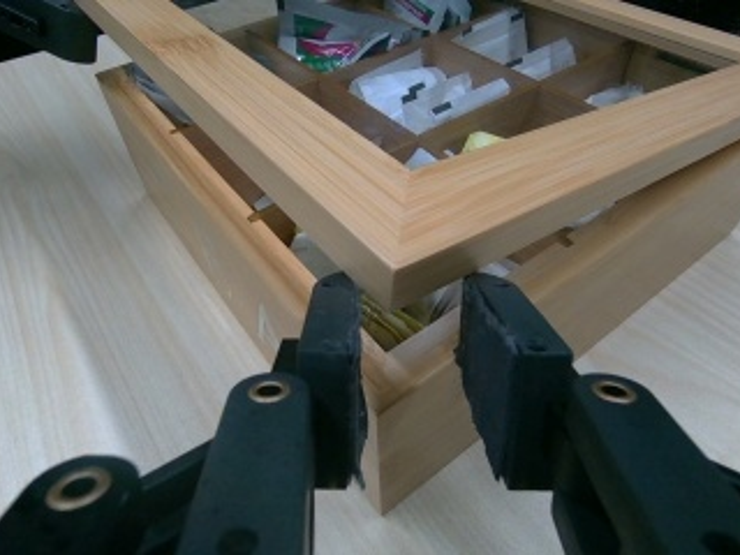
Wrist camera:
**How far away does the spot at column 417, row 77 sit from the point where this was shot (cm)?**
Looks like 25.0 cm.

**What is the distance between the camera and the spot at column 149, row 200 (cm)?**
29.3 cm from the camera.

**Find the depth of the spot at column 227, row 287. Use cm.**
Depth: 21.0 cm.

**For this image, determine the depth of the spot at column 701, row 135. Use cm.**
14.6 cm from the camera.

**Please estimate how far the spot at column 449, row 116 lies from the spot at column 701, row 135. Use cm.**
It comes to 8.9 cm.

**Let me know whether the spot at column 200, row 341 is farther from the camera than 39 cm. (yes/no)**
No.

